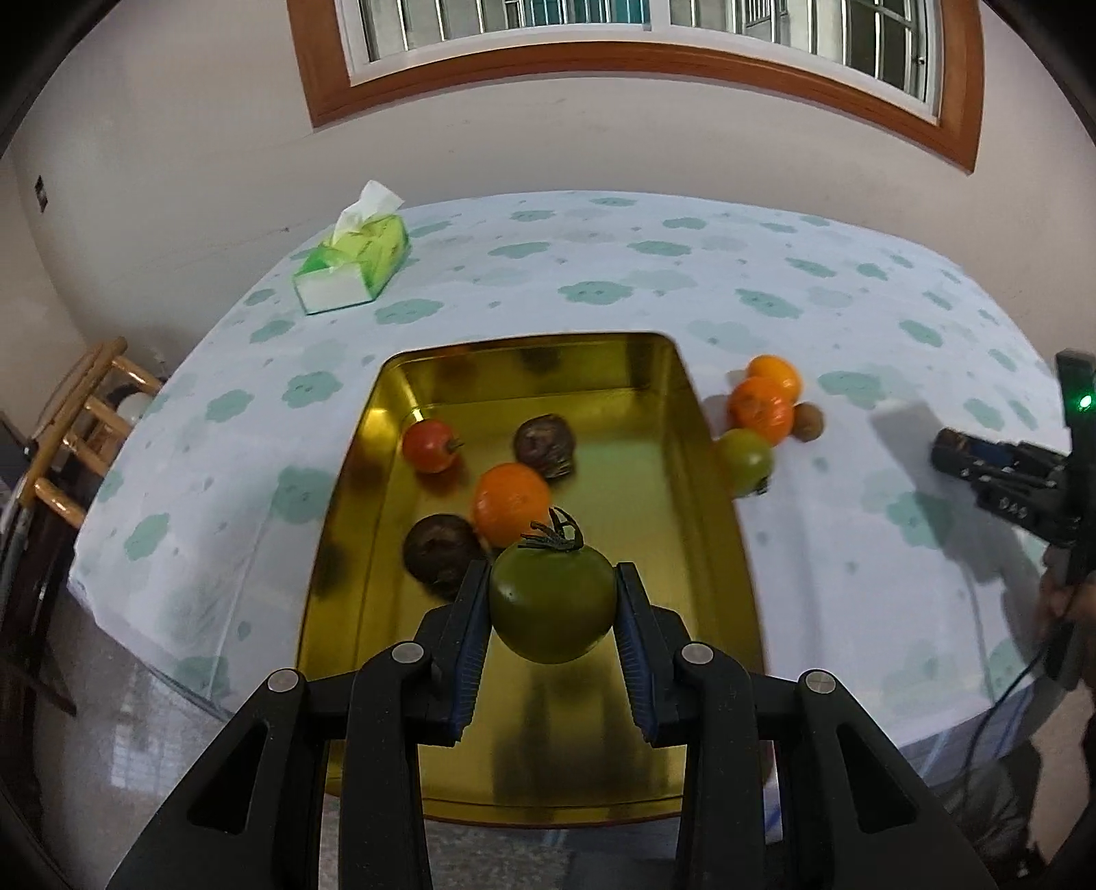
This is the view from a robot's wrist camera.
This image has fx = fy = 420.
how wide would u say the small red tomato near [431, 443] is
Just about 3.2 cm.
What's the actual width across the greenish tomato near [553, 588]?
Probably around 3.5 cm.
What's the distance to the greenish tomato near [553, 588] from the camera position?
I'd say 10.2 cm.
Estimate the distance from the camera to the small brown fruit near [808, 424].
About 22.4 cm from the camera.
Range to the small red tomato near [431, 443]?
Its depth is about 22.5 cm.
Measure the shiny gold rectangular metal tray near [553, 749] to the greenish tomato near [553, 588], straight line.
Around 10.0 cm, point to point.
